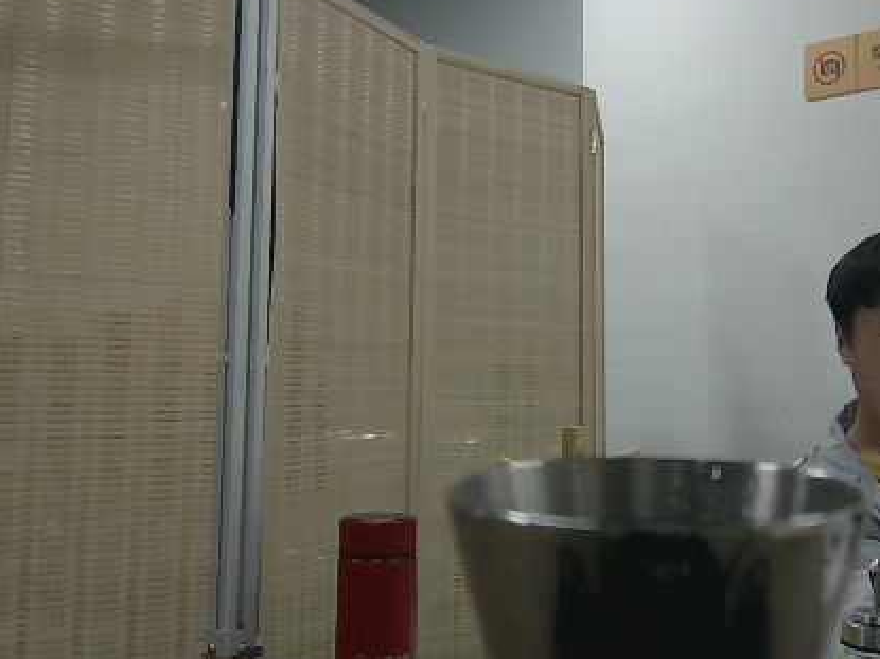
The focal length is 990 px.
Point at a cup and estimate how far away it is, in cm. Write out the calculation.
Location: (656, 596)
Opposite edges: (484, 635), (832, 635)
Size in the image = 832 - 484 = 348 px
Actual size ≈ 8.6 cm
Depth = focal length · actual size / size in the image = 990 · 8.6 / 348 = 24.5 cm
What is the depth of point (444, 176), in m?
1.785
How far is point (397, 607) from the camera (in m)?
0.790
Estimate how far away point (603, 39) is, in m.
3.015
